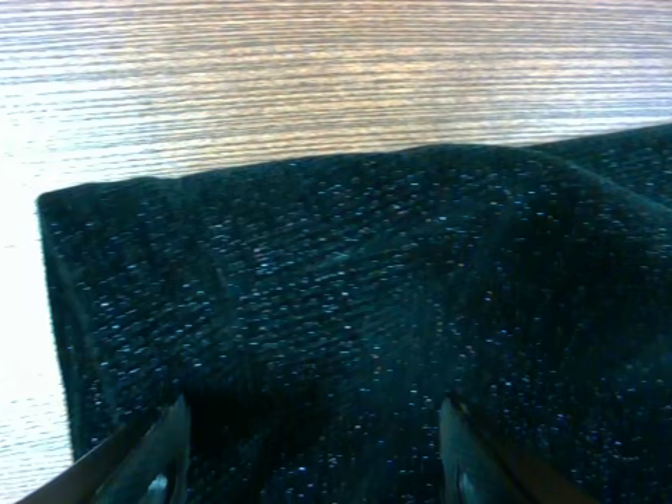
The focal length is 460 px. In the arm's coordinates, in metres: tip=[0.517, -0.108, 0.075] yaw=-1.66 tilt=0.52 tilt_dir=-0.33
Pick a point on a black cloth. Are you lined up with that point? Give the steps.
Black cloth: pixel (315, 289)
Going straight down, the gripper lands at: (290, 357)
Offset right in the image ≈ 0.009 m
Offset up in the image ≈ 0.024 m
Image right, in the arm's axes = (cos(yaw), sin(yaw)) = (cos(-1.66), sin(-1.66)) = (-0.089, -0.996)
Image up, in the arm's axes = (-sin(yaw), cos(yaw)) = (0.996, -0.089)
Move = offset right × image right + offset up × image up = 0.009 × (-0.089, -0.996) + 0.024 × (0.996, -0.089) = (0.023, -0.011) m
New position = tip + move = (0.517, -0.108) + (0.023, -0.011) = (0.540, -0.119) m
Distance to move = √(0.023² + (-0.011)²) = 0.025 m
Lined up (within 0.02 m)? 0.025 ≥ 0.02, so no
